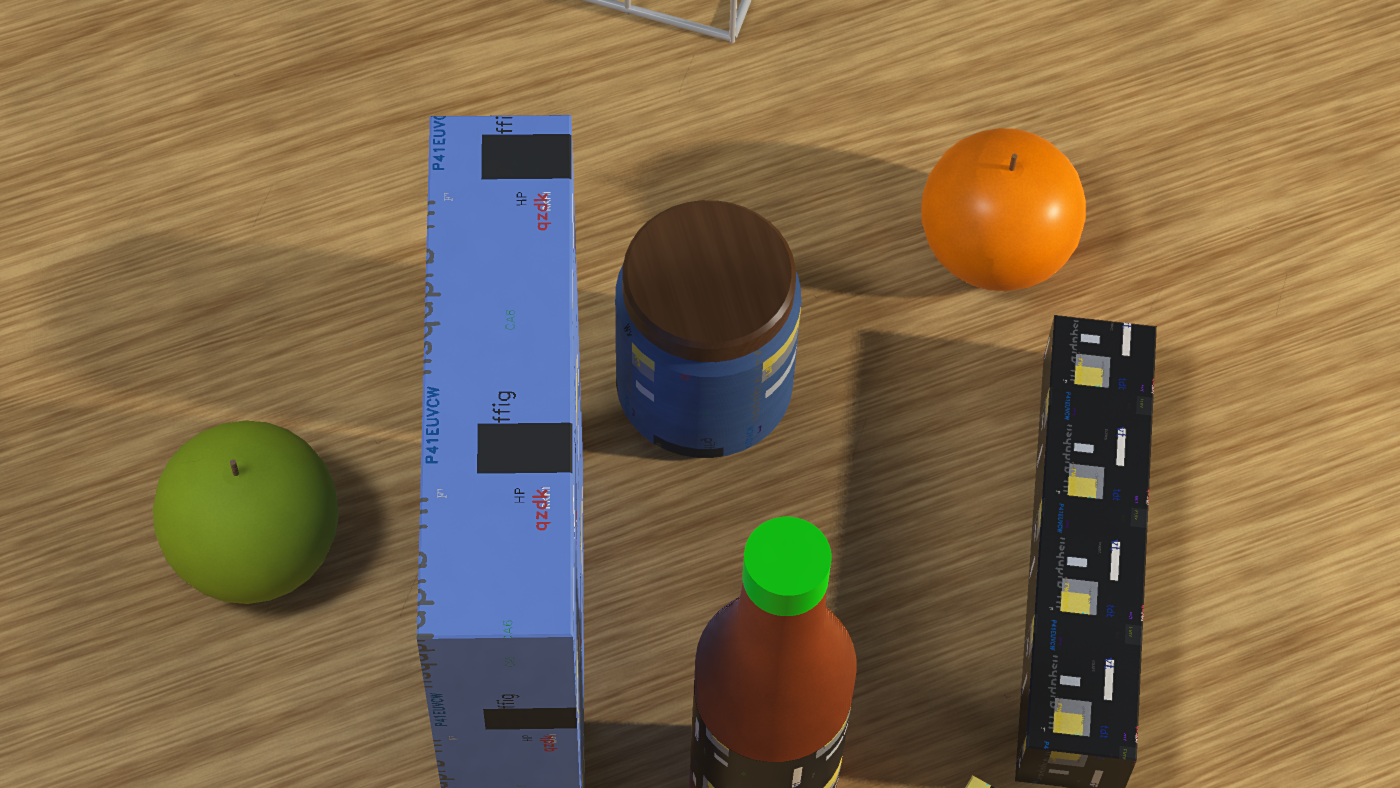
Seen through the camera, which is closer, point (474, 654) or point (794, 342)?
point (474, 654)

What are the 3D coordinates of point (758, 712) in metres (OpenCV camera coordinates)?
(0.021, 0.116, 1.049)

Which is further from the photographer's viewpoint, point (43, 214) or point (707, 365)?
point (43, 214)

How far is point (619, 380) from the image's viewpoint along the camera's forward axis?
4.121 feet

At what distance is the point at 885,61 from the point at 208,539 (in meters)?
0.41

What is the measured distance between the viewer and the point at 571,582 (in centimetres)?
94.2

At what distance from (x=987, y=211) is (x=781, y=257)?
110mm

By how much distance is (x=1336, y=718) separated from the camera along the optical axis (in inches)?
47.81

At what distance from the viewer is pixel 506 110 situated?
4.438 ft

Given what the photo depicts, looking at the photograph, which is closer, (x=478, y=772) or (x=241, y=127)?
(x=478, y=772)

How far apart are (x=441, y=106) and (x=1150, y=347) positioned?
35.1 cm

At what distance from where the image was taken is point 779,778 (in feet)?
3.58

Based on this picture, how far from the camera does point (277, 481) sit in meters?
1.18

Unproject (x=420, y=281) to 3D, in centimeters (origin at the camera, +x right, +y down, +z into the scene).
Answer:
(-12.6, -5.1, 130.7)

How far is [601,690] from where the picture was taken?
1214 mm

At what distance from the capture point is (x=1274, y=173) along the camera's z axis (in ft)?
4.41

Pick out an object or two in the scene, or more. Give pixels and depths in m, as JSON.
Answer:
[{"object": "jar", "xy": [706, 329], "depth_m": 1.184}]

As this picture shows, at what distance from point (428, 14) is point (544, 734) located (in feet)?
1.59
